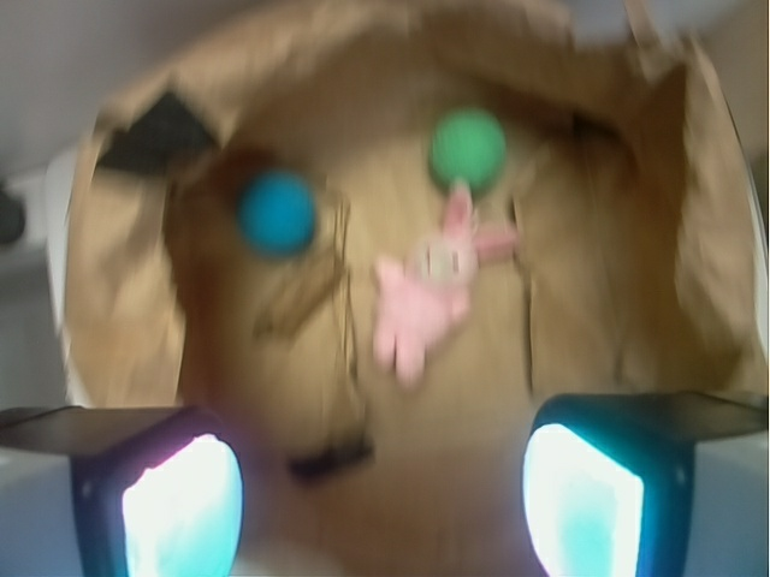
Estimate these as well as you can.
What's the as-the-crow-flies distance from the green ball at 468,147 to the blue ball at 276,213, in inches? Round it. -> 4 in
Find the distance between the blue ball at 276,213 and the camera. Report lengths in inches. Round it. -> 7 in or so.
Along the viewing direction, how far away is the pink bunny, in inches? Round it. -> I'd estimate 8 in.
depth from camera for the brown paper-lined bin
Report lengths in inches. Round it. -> Somewhere near 5 in.
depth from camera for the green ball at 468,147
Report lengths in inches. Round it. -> Roughly 8 in.
